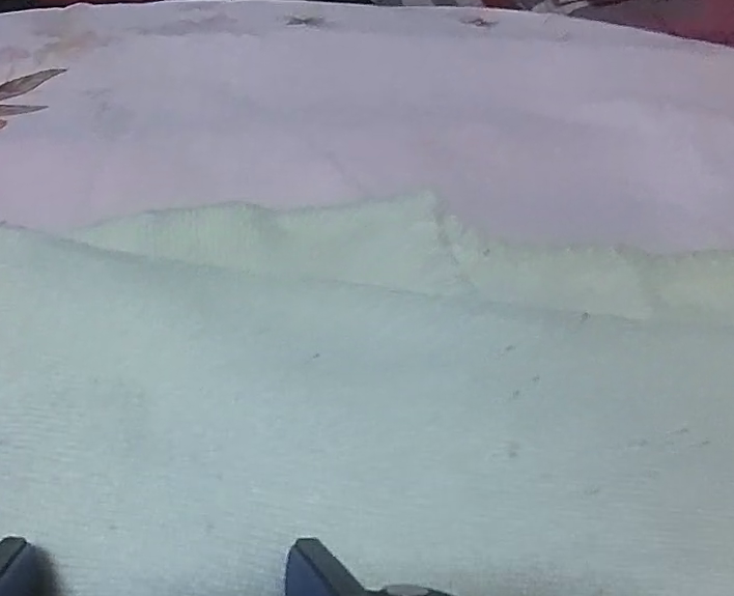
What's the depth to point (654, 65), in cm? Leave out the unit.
42.6
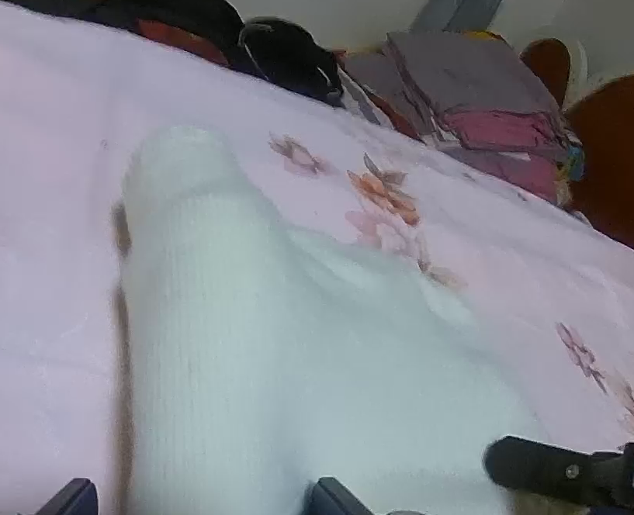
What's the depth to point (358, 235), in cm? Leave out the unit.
38.6
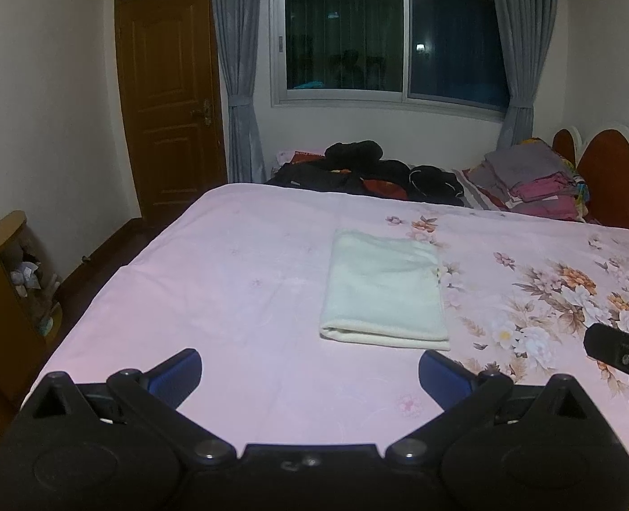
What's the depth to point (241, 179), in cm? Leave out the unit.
226.2
